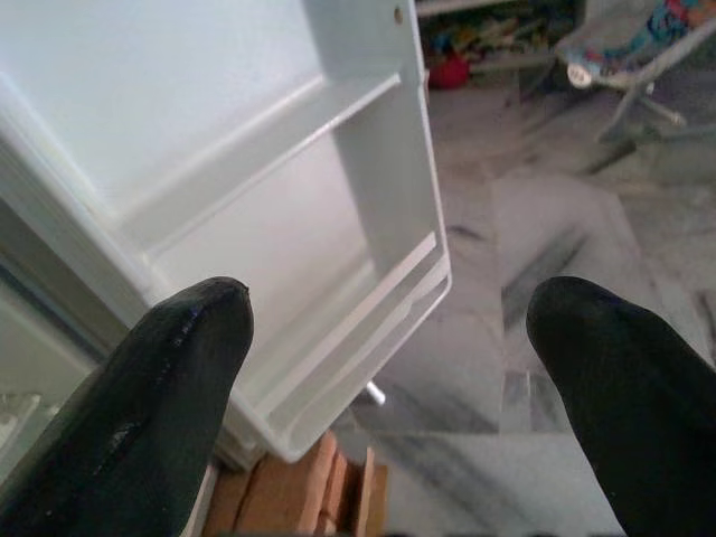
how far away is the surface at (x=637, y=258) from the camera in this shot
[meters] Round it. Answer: 1.01 meters
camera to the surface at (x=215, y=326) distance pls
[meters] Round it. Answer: 0.08 meters
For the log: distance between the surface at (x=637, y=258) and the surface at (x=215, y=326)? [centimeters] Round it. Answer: 113 centimeters
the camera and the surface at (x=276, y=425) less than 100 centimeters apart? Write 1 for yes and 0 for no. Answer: 1
